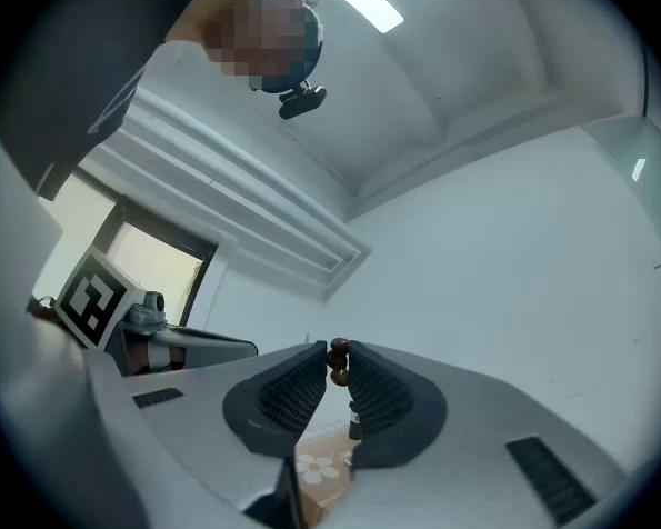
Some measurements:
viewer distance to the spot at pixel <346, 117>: 147.9cm
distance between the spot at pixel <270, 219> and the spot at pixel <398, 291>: 110.3cm
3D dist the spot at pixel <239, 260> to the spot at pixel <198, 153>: 78.1cm
